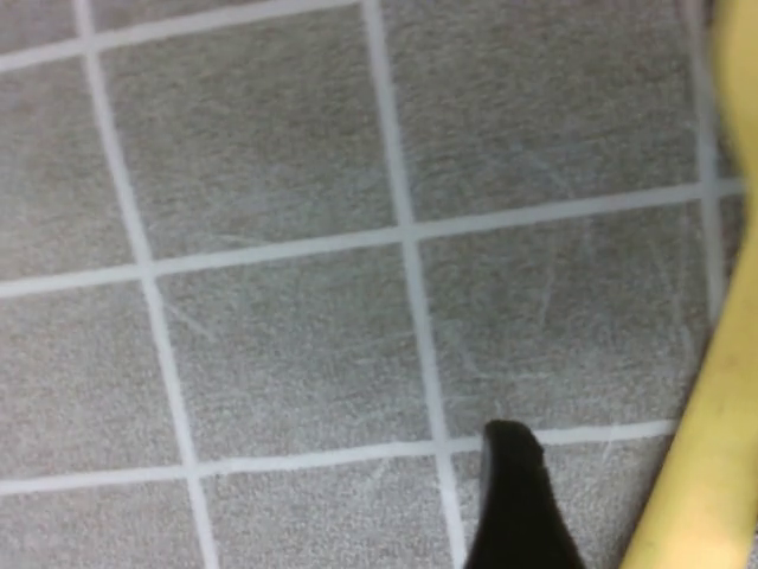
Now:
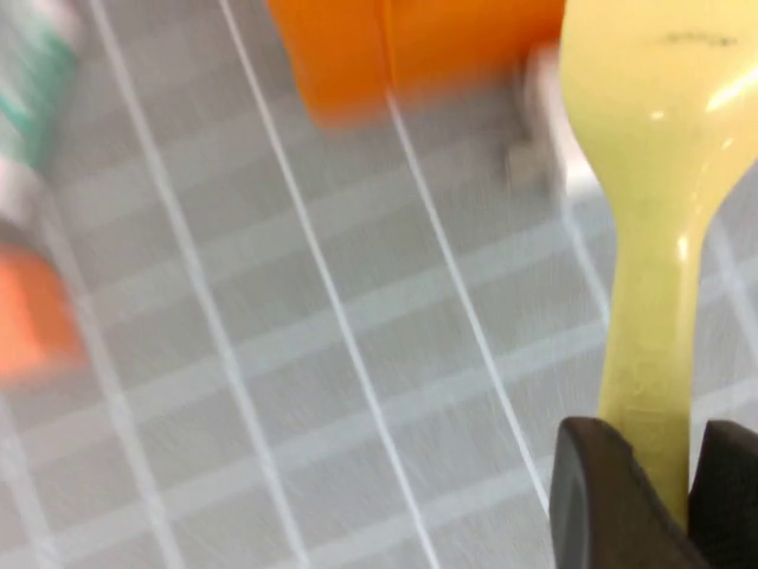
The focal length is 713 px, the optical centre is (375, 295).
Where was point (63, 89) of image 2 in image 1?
out of view
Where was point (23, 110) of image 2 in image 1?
out of view
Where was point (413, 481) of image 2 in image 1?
[450, 361]
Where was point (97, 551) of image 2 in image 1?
out of view
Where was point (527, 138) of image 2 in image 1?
out of view
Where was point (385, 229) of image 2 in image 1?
out of view
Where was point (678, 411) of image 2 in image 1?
moved
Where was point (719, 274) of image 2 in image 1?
out of view
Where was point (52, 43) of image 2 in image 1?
out of view
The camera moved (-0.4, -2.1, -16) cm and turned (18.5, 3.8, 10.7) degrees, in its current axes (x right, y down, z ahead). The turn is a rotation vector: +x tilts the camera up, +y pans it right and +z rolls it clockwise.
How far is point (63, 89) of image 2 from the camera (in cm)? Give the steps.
In image 1: out of view, so can't triangulate
Estimated depth: about 30.9 cm
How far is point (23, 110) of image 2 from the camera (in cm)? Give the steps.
In image 1: out of view, so can't triangulate
Estimated depth: about 30.7 cm
